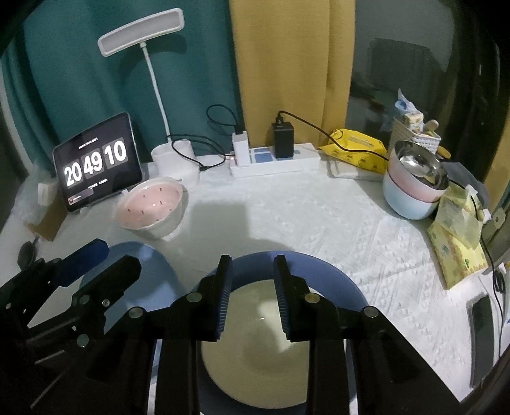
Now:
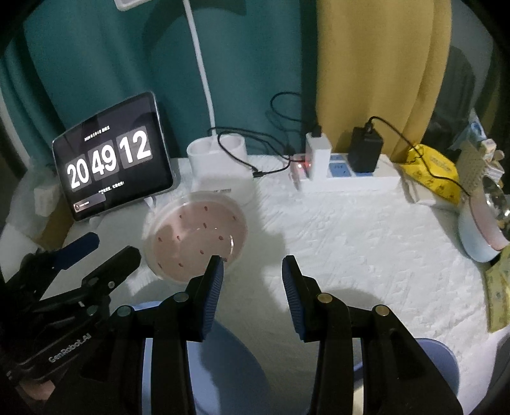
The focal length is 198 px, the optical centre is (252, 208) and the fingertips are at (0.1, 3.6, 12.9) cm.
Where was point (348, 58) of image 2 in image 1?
[257, 71]
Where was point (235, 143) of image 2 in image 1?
[183, 145]
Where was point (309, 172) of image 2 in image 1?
[236, 161]
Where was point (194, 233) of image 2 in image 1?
[153, 207]
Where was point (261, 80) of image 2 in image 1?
[201, 98]
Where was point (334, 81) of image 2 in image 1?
[249, 91]
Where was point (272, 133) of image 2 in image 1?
[213, 137]
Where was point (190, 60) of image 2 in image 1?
[150, 88]
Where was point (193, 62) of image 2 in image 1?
[152, 90]
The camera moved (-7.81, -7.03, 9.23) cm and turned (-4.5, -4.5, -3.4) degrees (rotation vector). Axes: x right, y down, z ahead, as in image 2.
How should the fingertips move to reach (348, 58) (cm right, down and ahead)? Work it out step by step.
Same point in image 1: (257, 71)
Lens distortion: too large to triangulate
Estimated depth ≈ 17.8 cm
Right of the camera ≈ 12.6 cm
Down from the camera ≈ -19.6 cm
From the fingertips = (right, down, depth) − fingertips = (12.6, -19.6, 17.8) − (0.1, 3.6, 12.9) = (12.5, -23.2, 4.9) cm
Between the fingers? no
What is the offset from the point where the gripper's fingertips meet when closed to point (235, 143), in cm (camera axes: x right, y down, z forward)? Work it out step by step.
Same point in image 1: (183, 145)
Lens distortion: too large to triangulate
Estimated depth ≈ 29.1 cm
Right of the camera ≈ -2.6 cm
Down from the camera ≈ -10.0 cm
From the fingertips = (right, down, depth) − fingertips = (-2.6, -10.0, 29.1) − (0.1, 3.6, 12.9) = (-2.7, -13.6, 16.2) cm
Between the fingers? no
